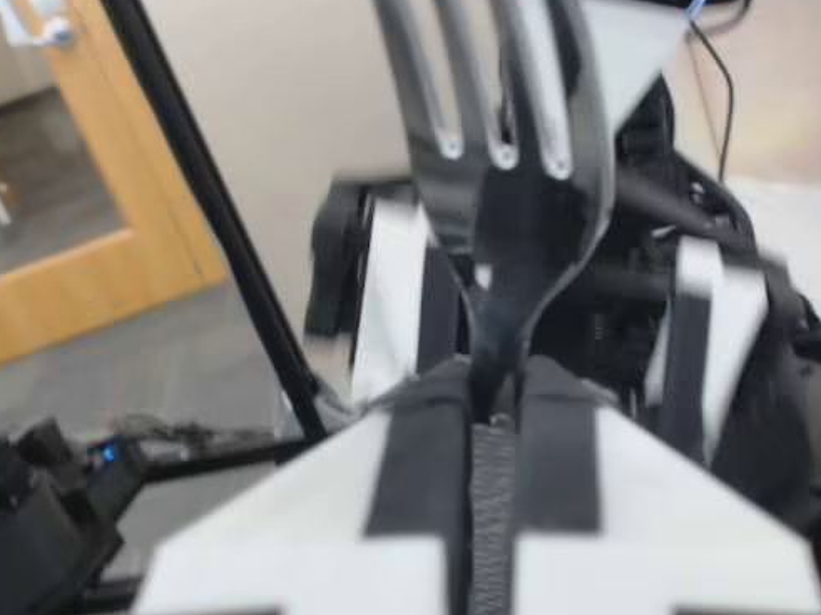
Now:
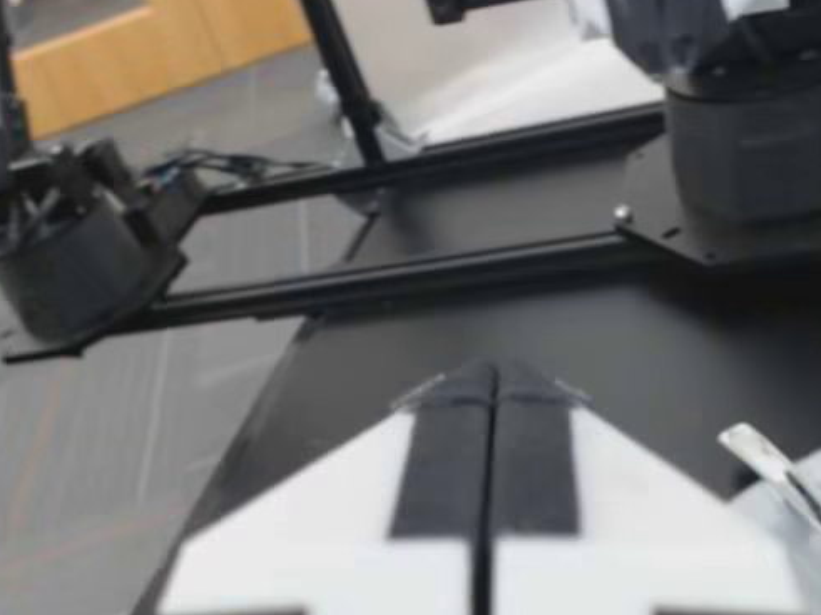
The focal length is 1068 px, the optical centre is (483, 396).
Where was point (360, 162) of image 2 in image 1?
[298, 432]
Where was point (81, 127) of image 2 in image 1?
[62, 345]
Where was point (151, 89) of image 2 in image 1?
[132, 305]
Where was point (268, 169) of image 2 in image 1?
[212, 438]
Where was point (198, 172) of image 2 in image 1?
[142, 445]
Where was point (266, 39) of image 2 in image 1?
hidden
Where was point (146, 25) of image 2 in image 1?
[128, 246]
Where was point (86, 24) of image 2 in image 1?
[70, 246]
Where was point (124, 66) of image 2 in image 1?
[106, 284]
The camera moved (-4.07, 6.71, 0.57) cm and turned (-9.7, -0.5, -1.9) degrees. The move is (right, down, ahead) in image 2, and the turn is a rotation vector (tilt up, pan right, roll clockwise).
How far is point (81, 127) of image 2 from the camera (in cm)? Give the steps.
Same point in image 1: (62, 345)
Lens distortion: small
Corrected for the turn = (62, 345) rotated by (9.7, 0.5, 1.9) degrees = (68, 147)
Disparity in y = 147 − 127 = 20 px
Pixels from centre = 147 − 396 = -249 px
Depth = (focal length × move down − pixels from centre × move ahead) / disparity = (1068 × 6.71 − (-249) × 0.57) / 20 = (7166.28 − (-141.93)) / 20 = 7308.21 / 20 = 365.4 cm
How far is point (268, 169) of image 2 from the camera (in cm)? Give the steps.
Same point in image 1: (212, 438)
Lens distortion: small
Corrected for the turn = (212, 438) rotated by (9.7, 0.5, 1.9) degrees = (221, 248)
Disparity in y = 248 − 169 = 79 px
Pixels from centre = 248 − 396 = -148 px
Depth = (focal length × move down − pixels from centre × move ahead) / disparity = (1068 × 6.71 − (-148) × 0.57) / 79 = (7166.28 − (-84.36)) / 79 = 7250.64 / 79 = 91.8 cm
